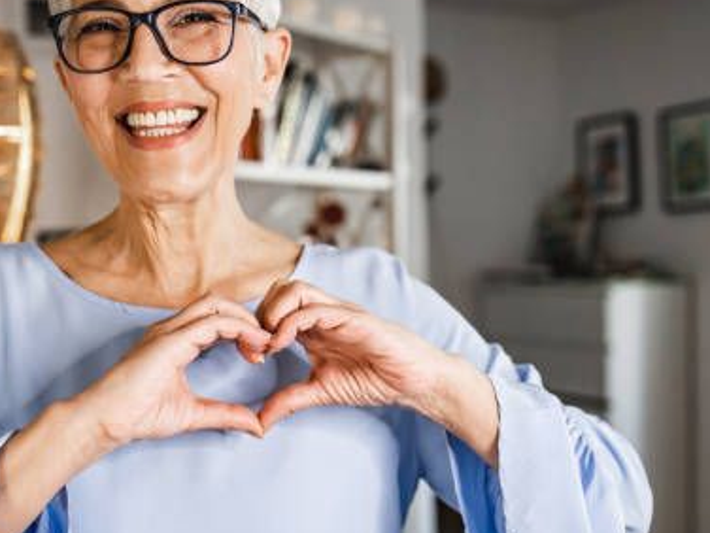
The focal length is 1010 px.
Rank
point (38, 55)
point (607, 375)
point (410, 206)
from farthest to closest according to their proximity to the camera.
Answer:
point (607, 375) → point (410, 206) → point (38, 55)

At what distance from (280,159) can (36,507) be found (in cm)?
168

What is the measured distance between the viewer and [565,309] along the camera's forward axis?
4.02 meters

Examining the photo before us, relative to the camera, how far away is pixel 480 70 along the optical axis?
4.51 m

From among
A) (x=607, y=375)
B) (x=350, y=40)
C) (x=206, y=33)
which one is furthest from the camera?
(x=607, y=375)

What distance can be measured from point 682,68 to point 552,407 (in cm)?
358

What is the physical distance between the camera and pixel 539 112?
15.3ft

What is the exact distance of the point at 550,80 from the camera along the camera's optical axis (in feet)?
15.3

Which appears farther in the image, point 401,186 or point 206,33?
point 401,186

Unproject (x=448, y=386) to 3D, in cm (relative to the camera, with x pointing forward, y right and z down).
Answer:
(81, 7, 10)

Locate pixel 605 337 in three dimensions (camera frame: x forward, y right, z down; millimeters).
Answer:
(3859, 952, 270)

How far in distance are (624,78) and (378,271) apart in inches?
147

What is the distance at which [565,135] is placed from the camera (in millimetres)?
4647

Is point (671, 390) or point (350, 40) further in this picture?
point (671, 390)

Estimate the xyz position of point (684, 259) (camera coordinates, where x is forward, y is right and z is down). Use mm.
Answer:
(4142, 1343, -27)

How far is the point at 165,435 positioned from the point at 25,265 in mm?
219

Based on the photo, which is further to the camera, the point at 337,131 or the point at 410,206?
the point at 410,206

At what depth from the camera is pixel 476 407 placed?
2.69ft

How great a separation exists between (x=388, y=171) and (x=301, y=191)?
0.83ft

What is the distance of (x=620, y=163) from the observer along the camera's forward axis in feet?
14.5

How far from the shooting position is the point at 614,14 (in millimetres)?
4385

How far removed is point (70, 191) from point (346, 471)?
873mm

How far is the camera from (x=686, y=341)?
13.5 feet
